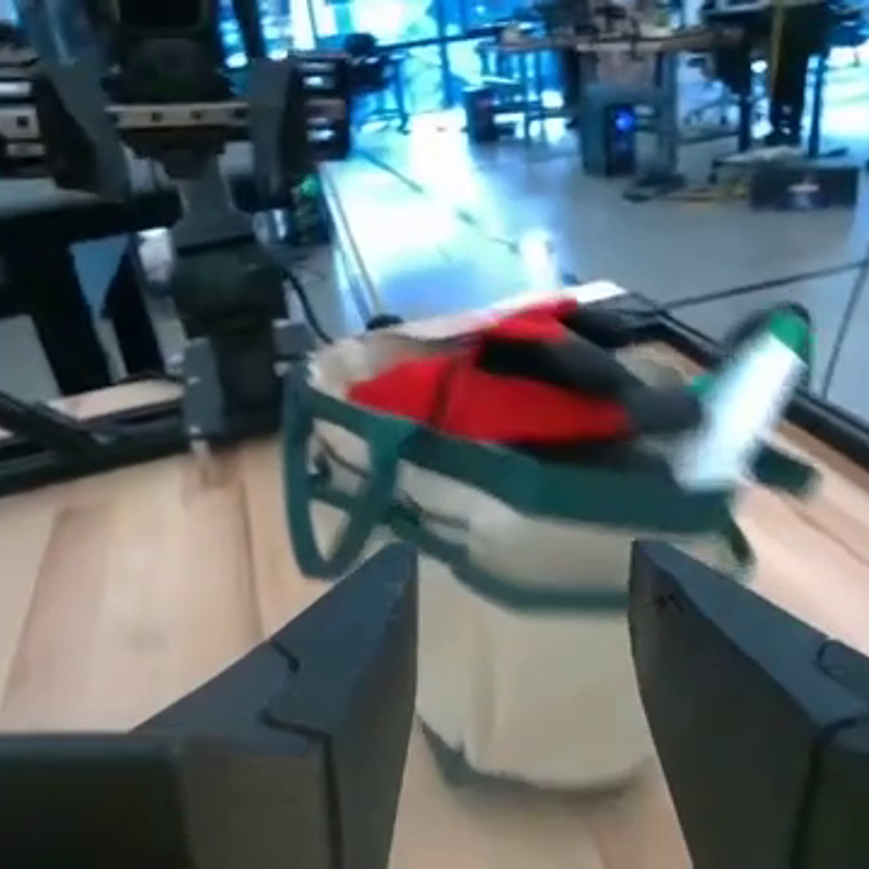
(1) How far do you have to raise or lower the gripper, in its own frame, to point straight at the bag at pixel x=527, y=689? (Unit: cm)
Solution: Down 12.6 cm.
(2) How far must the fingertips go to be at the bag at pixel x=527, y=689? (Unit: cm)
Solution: About 18.5 cm.
